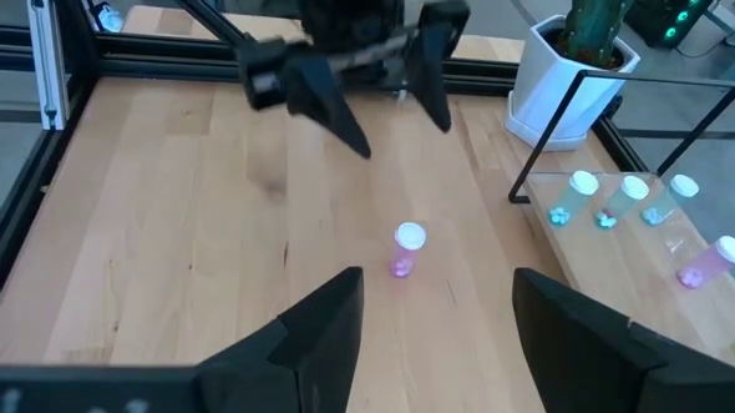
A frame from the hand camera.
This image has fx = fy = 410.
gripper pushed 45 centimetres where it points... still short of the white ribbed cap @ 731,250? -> No.
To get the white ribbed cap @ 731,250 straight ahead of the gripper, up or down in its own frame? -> Down.
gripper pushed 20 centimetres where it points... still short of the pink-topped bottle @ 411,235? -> Yes.
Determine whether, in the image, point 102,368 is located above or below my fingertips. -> Below.
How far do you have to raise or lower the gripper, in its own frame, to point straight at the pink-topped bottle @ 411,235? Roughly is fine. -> Down: 9 centimetres.
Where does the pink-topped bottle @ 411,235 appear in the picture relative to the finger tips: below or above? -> Above.
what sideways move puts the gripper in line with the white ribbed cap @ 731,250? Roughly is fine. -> Right: 30 centimetres.
